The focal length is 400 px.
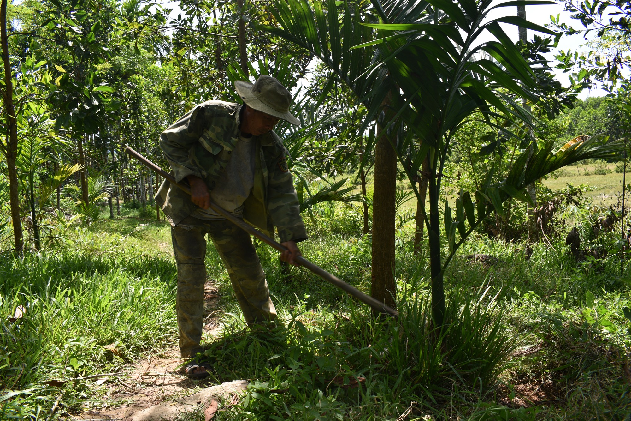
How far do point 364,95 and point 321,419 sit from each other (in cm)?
201

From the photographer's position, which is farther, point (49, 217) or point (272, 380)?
point (49, 217)

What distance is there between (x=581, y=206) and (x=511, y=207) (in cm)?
104

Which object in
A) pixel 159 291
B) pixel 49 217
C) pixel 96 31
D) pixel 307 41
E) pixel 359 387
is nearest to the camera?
pixel 359 387

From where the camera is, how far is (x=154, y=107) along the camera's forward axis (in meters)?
14.6

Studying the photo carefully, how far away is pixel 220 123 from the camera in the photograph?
110 inches

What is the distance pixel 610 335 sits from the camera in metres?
2.55

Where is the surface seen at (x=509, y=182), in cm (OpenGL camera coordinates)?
(107, 15, -223)

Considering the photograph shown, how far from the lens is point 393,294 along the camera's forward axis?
2.90 metres

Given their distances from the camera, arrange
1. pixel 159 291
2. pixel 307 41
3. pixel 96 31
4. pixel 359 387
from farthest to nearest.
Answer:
pixel 96 31
pixel 159 291
pixel 307 41
pixel 359 387

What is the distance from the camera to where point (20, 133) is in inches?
185

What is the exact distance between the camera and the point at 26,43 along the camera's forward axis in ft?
19.6

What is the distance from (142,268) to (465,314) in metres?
3.62

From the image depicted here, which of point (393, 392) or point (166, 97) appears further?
point (166, 97)

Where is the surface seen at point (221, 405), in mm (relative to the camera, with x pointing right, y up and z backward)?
(-499, -1031, -2137)

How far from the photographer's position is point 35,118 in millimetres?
5004

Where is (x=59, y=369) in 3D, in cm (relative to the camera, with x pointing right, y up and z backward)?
(-156, -97, -246)

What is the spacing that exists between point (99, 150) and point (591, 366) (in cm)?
1025

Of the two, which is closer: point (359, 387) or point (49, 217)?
point (359, 387)

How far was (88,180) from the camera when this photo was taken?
9.72m

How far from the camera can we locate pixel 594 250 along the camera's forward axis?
15.1 ft

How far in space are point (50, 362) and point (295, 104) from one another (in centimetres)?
314

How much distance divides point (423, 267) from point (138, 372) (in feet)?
8.56
